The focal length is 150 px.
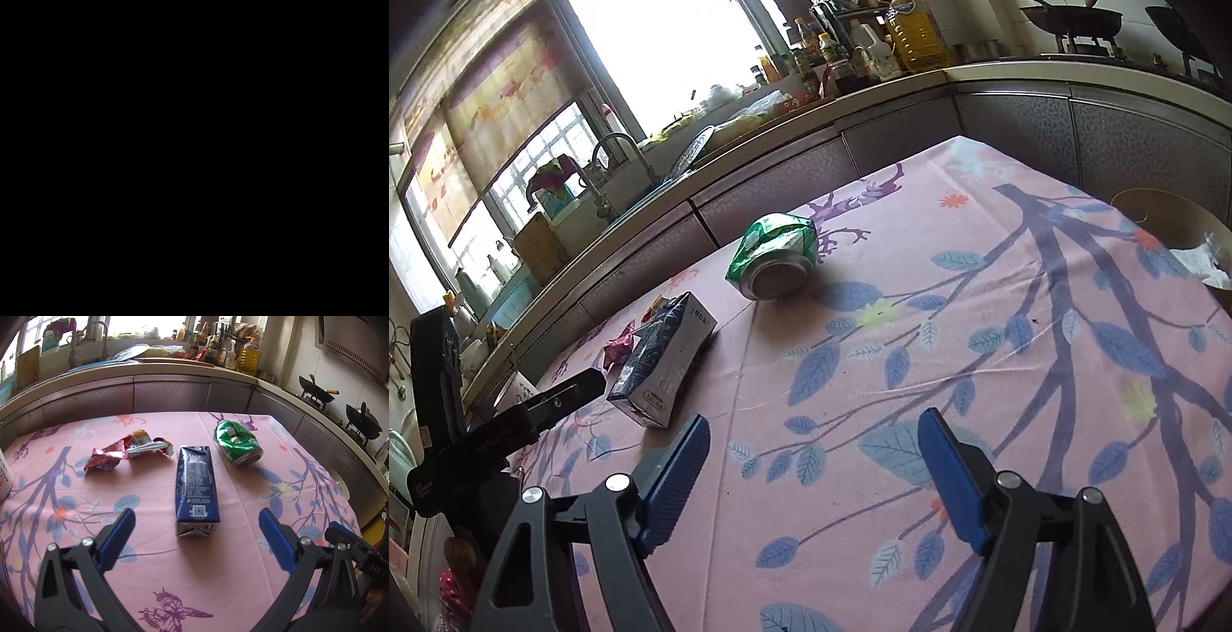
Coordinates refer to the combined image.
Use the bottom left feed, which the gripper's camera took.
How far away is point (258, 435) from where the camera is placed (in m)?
0.408

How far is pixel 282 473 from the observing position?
11.64 inches

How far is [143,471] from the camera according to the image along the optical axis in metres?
0.234

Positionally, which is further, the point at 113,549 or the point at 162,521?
the point at 162,521

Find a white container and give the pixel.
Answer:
(5, 476)

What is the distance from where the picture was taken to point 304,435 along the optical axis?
0.678 m

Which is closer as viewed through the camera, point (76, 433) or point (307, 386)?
point (76, 433)

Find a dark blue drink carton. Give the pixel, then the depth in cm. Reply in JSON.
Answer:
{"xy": [196, 489], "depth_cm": 16.0}

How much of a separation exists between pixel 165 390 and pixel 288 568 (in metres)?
0.672

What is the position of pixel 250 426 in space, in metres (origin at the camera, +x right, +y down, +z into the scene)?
(0.172, -0.139, 0.443)

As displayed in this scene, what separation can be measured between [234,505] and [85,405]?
57.5 cm

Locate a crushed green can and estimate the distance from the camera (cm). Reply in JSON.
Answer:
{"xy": [237, 444], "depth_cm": 25.3}

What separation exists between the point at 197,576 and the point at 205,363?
0.888 meters

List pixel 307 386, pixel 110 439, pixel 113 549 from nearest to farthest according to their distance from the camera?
1. pixel 113 549
2. pixel 110 439
3. pixel 307 386

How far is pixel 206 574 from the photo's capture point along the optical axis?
14.1 centimetres

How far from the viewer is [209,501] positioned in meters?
0.152

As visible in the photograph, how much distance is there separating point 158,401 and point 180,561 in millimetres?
612

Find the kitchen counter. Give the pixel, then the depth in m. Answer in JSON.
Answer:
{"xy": [170, 368], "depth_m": 0.504}

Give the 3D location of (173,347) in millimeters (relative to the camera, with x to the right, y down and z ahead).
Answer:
(-155, -817, 740)

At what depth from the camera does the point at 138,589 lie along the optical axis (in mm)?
114

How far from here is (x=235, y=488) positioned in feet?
0.795
